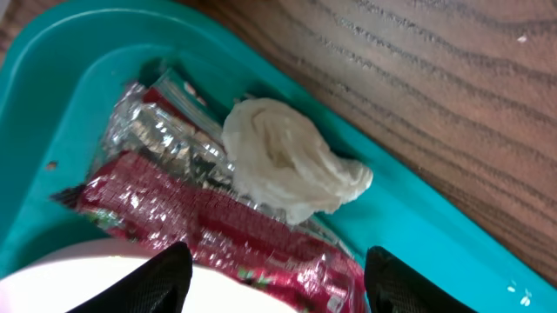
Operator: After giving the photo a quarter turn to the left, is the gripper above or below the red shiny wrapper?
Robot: above
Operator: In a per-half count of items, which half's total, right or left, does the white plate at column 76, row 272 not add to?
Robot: right
